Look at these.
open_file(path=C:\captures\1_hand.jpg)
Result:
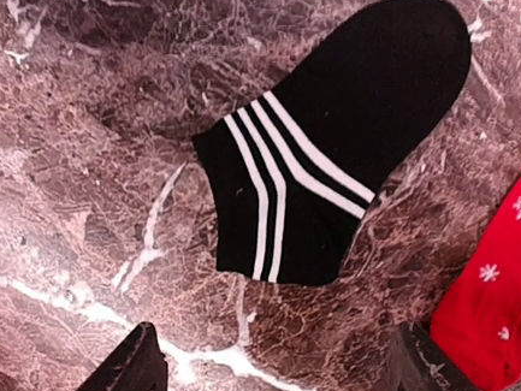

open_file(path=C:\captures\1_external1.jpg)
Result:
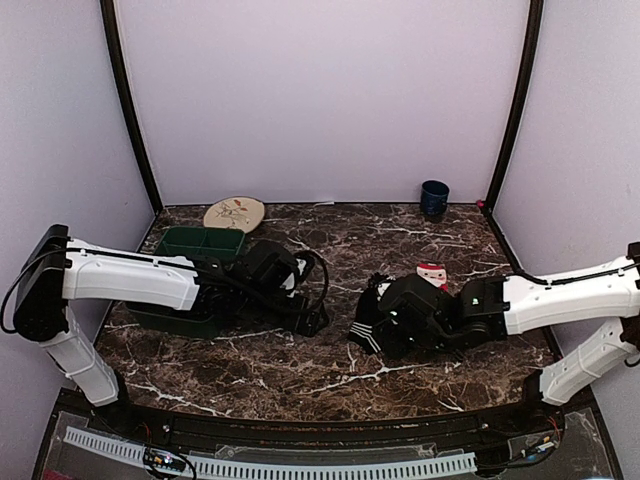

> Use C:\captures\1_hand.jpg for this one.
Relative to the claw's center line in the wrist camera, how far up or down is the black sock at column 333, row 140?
up: 0.006 metres
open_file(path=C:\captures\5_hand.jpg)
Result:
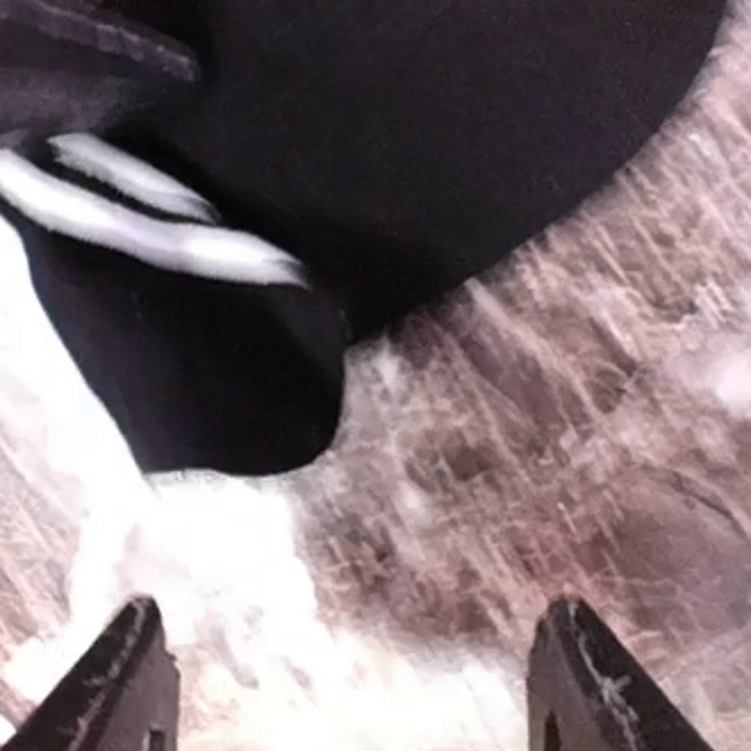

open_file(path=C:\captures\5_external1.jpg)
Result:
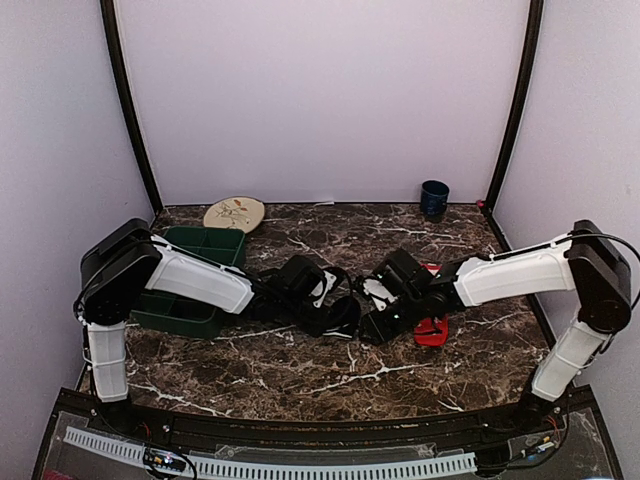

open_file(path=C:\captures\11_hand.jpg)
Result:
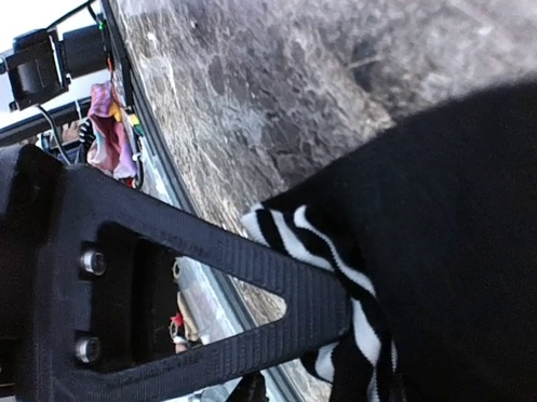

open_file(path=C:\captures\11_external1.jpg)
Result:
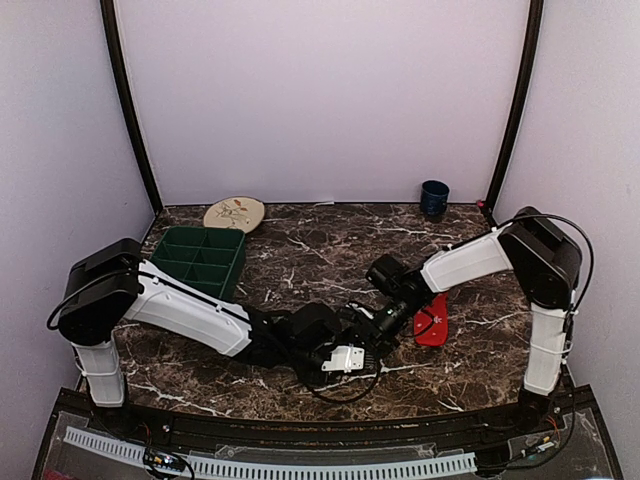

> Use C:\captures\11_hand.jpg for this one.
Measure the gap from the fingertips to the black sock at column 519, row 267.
approximately 0.067 metres
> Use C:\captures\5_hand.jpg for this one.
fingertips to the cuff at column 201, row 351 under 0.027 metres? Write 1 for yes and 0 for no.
0
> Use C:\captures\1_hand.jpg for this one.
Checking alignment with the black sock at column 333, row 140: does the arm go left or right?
right
